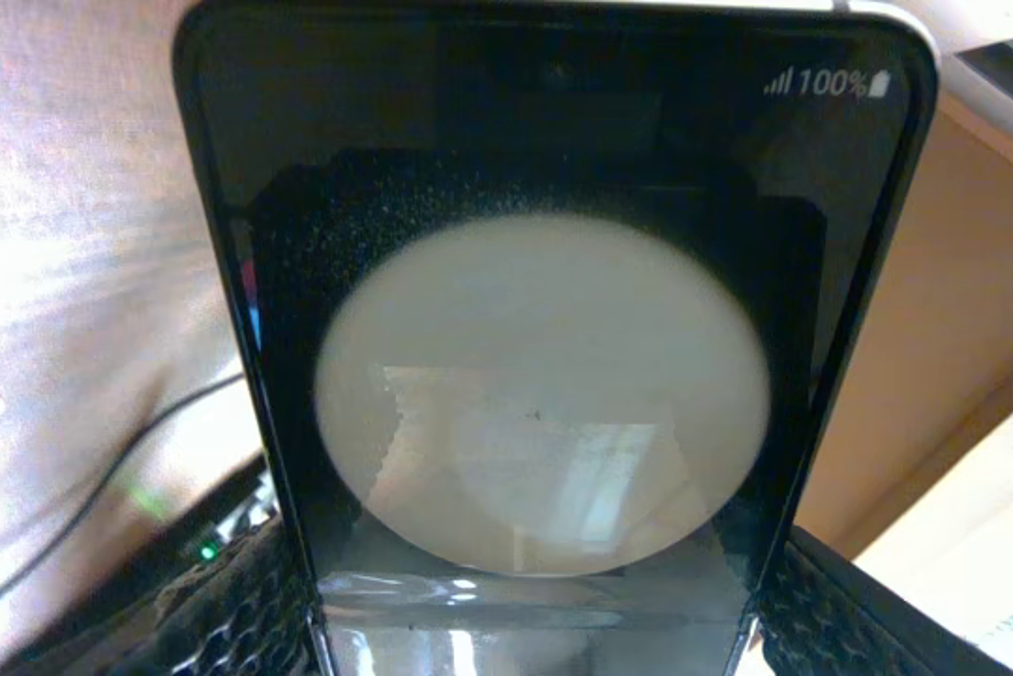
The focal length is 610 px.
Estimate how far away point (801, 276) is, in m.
0.068
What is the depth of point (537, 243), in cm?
6.6
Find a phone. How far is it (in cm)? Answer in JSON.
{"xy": [554, 198], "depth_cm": 6.4}
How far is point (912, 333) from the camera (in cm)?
86.7
